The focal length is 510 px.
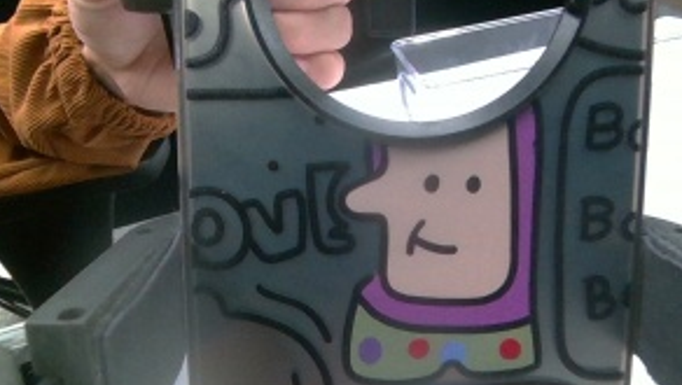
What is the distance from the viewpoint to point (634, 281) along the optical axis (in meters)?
0.075

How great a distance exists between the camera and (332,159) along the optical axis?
74 millimetres

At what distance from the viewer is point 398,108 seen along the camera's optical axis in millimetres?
462

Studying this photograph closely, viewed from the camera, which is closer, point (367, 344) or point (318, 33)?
point (367, 344)

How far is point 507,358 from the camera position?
75 millimetres

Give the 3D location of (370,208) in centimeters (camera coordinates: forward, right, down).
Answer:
(7.4, 0.4, 0.2)

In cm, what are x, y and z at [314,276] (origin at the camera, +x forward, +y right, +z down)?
(7.6, -0.4, 1.3)

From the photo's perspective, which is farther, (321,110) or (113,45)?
(113,45)

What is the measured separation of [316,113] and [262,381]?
0.141 ft

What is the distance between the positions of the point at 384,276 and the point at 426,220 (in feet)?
0.034

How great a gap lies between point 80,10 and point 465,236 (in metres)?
0.187

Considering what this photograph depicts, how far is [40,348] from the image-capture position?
58mm

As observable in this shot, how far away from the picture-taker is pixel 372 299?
0.076 metres

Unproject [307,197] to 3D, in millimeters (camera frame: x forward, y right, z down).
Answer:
(75, -5, 1)

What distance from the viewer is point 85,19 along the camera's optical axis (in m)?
0.201

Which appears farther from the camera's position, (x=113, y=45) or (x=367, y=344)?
(x=113, y=45)

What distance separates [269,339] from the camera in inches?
3.10

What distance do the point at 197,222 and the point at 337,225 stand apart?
2.1cm

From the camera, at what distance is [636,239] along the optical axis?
7.4 centimetres

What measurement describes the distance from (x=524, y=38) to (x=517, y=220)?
0.334 metres

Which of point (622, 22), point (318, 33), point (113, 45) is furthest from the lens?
point (113, 45)

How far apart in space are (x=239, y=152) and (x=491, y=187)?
37mm

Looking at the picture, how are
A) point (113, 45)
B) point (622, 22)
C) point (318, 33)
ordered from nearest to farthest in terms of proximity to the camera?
point (622, 22) → point (318, 33) → point (113, 45)
